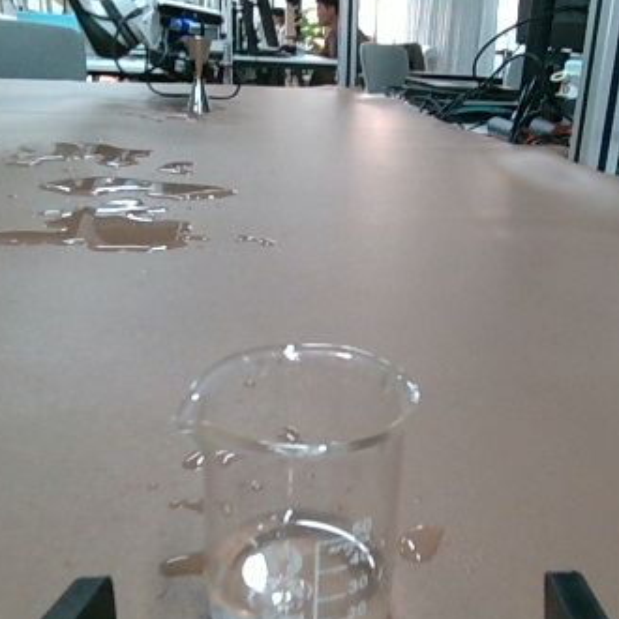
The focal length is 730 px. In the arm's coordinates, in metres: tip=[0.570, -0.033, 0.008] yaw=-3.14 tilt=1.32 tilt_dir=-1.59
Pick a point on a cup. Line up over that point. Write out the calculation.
Cup: pixel (295, 426)
Where the gripper would land: (331, 609)
Error right in the image: about -0.014 m
Error up in the image: about 0.054 m
Image right, in the arm's axes = (cos(yaw), sin(yaw)) = (cos(-3.14), sin(-3.14)) = (-1.000, -0.002)
Image up, in the arm's axes = (-sin(yaw), cos(yaw)) = (0.002, -1.000)
Move = error right * image right + error up * image up = -0.014 * (-1.000, -0.002) + 0.054 * (0.002, -1.000) = (0.014, -0.054) m
Target = tip + move = (0.570, -0.033) + (0.014, -0.054) = (0.584, -0.087) m
Distance to move = sqrt(0.014^2 + (-0.054)^2) = 0.056 m
Lined up already (within 0.02 m)? 0.056 >= 0.02, so no
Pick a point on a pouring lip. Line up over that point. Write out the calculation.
Pouring lip: pixel (212, 436)
Where the gripper would land: (331, 609)
Error right in the image: about -0.032 m
Error up in the image: about 0.025 m
Image right, in the arm's axes = (cos(yaw), sin(yaw)) = (cos(-3.14), sin(-3.14)) = (-1.000, -0.002)
Image up, in the arm's axes = (-sin(yaw), cos(yaw)) = (0.002, -1.000)
Move = error right * image right + error up * image up = -0.032 * (-1.000, -0.002) + 0.025 * (0.002, -1.000) = (0.032, -0.025) m
Target = tip + move = (0.570, -0.033) + (0.032, -0.025) = (0.602, -0.058) m
Distance to move = sqrt(0.032^2 + (-0.025)^2) = 0.041 m
Lined up already (within 0.02 m)? 0.041 >= 0.02, so no
